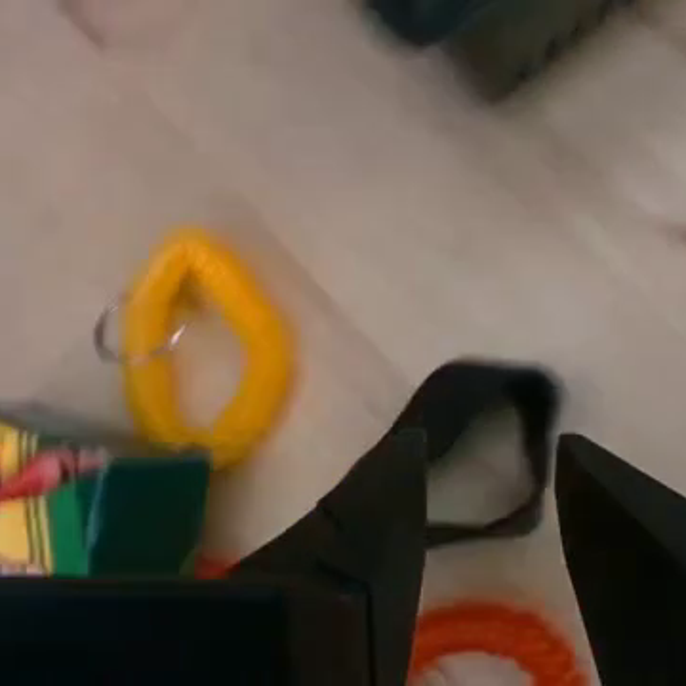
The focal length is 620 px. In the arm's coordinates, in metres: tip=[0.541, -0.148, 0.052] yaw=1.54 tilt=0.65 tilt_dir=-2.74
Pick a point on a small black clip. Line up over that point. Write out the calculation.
Small black clip: pixel (479, 448)
Spot straight below the gripper: (513, 463)
Gap right in the picture ≈ -0.008 m
Gap up in the picture ≈ 0.004 m
Picture right, in the arm's axes = (cos(yaw), sin(yaw)) = (cos(1.54), sin(1.54)) = (0.031, 1.000)
Picture up, in the arm's axes = (-sin(yaw), cos(yaw)) = (-1.000, 0.031)
Move = gap right · picture right + gap up · picture up = -0.008 · (0.031, 1.000) + 0.004 · (-1.000, 0.031) = (-0.004, -0.008) m
New position = tip + move = (0.541, -0.148) + (-0.004, -0.008) = (0.537, -0.156) m
Distance to move = √((-0.004)² + (-0.008)²) = 0.009 m
Lined up to begin with (within 0.02 m)? 0.009 < 0.02, so yes
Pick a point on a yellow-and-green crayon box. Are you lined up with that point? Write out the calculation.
Yellow-and-green crayon box: pixel (44, 505)
Spot straight below the gripper: (513, 463)
Gap right in the picture ≈ -0.086 m
Gap up in the picture ≈ -0.009 m
Picture right, in the arm's axes = (cos(yaw), sin(yaw)) = (cos(1.54), sin(1.54)) = (0.031, 1.000)
Picture up, in the arm's axes = (-sin(yaw), cos(yaw)) = (-1.000, 0.031)
Move = gap right · picture right + gap up · picture up = -0.086 · (0.031, 1.000) + (-0.009) · (-1.000, 0.031) = (0.006, -0.086) m
New position = tip + move = (0.541, -0.148) + (0.006, -0.086) = (0.547, -0.234) m
Distance to move = √(0.006² + (-0.086)²) = 0.086 m
Lined up (within 0.02 m)? 0.086 ≥ 0.02, so no
